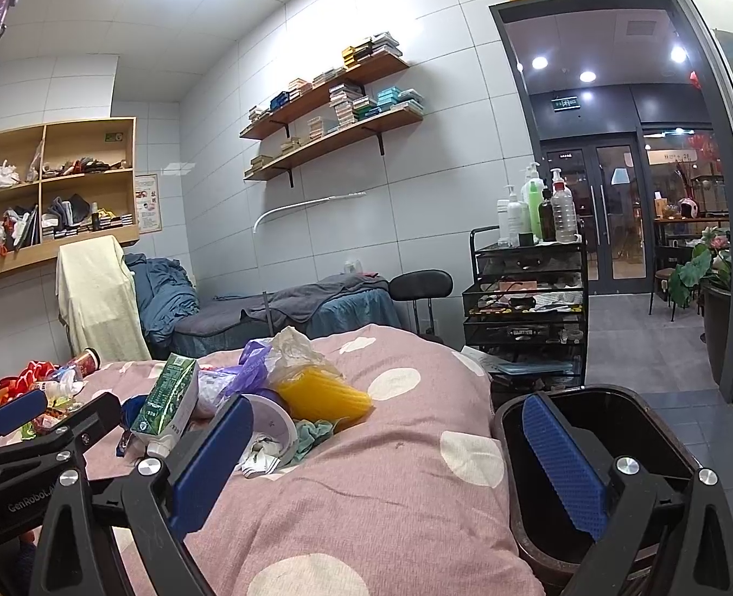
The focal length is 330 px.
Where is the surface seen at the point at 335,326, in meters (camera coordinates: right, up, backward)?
(-0.118, -0.106, -1.251)

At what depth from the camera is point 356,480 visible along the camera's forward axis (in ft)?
0.754

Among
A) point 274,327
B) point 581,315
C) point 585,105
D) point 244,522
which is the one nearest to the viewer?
point 244,522

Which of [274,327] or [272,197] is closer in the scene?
[274,327]

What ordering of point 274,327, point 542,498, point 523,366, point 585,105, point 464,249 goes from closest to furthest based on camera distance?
point 542,498 < point 523,366 < point 274,327 < point 464,249 < point 585,105

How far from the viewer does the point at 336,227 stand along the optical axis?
6.163ft

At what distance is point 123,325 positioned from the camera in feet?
4.718

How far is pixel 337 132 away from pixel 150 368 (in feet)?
4.373

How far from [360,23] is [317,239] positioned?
54.13 inches

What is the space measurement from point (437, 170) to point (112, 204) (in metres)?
2.101

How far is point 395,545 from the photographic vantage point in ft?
0.533

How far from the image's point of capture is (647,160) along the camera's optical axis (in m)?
2.841

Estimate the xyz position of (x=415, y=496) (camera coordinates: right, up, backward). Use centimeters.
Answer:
(3.3, -14.0, -20.5)

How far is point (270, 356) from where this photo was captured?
357 mm

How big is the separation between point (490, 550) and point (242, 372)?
0.303m

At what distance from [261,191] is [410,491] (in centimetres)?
230.8

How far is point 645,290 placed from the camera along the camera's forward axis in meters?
3.200

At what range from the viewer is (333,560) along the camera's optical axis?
0.501 feet

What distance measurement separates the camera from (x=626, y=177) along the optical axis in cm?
310.6

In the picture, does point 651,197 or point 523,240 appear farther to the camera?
point 651,197

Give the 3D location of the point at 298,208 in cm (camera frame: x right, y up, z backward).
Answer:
(-42.9, 56.2, -201.9)

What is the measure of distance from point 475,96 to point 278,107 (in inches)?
43.71

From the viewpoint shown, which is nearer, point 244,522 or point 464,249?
point 244,522
